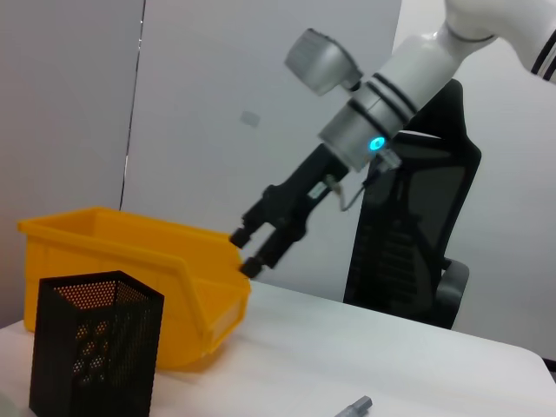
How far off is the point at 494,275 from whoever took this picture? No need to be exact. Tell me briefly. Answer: 223 cm or so.
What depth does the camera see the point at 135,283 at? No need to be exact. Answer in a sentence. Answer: It's about 45 cm away.
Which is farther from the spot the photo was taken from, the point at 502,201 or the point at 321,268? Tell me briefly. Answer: The point at 502,201, by depth.
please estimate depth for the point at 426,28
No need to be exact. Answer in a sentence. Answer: It's 204 cm away.
